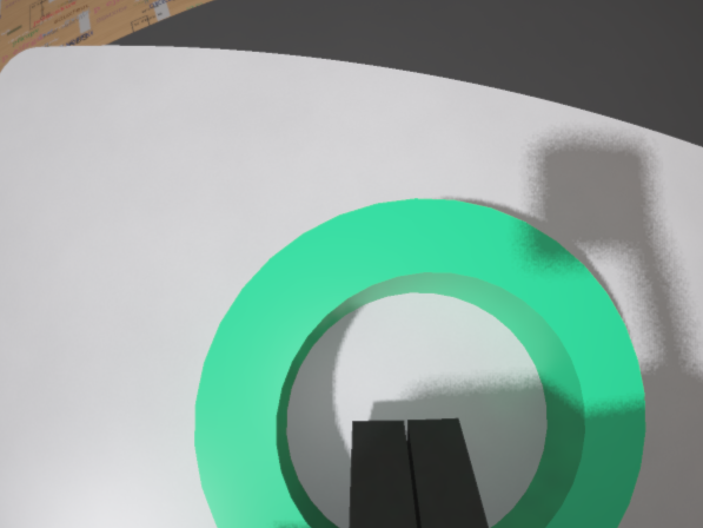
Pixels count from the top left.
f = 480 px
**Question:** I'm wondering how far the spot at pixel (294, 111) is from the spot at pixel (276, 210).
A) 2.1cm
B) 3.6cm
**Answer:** B

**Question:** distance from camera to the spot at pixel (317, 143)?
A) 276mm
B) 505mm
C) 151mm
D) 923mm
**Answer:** C

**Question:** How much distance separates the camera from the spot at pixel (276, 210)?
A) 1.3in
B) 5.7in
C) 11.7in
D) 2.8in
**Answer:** B

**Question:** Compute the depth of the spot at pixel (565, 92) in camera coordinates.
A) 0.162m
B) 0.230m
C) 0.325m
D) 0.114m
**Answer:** A

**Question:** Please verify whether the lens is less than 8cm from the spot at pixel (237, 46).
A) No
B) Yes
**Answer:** A

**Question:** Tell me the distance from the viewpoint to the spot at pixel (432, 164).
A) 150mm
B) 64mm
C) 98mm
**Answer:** A

